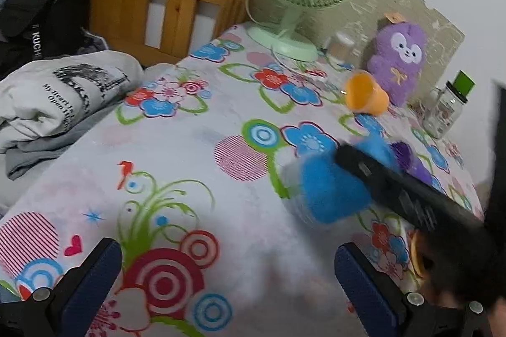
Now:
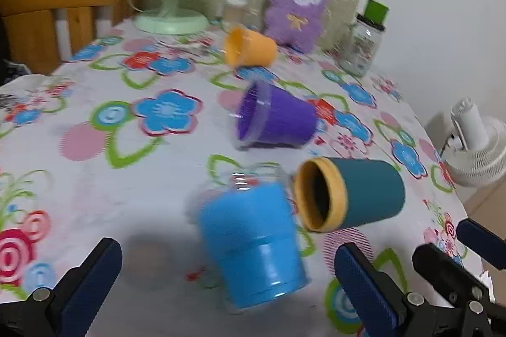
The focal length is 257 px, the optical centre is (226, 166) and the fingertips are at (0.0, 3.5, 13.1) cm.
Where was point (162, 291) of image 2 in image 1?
[330, 321]
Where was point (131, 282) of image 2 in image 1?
[306, 313]
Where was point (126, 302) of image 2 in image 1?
[301, 331]
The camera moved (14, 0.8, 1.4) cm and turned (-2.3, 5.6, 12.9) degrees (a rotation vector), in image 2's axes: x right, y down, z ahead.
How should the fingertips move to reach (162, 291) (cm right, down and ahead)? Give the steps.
In image 1: (330, 321)
Lens distortion: too large to triangulate
Estimated depth ≈ 16.5 cm
Right of the camera ≈ -4.6 cm
Down from the camera ≈ 9.0 cm
From the fingertips = (right, down, depth) − fingertips = (-4.6, 9.0, 16.5) − (0.0, 3.5, 13.1) = (-4.6, 5.5, 3.4) cm
Between the fingers? no
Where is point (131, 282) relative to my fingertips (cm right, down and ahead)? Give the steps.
In image 1: (306, 313)
Lens distortion: too large to triangulate
Estimated depth ≈ 16.5 cm
Right of the camera ≈ -6.9 cm
Down from the camera ≈ 8.5 cm
From the fingertips = (right, down, depth) − fingertips = (-6.9, 8.5, 16.5) − (0.0, 3.5, 13.1) = (-6.9, 5.0, 3.4) cm
Between the fingers? no
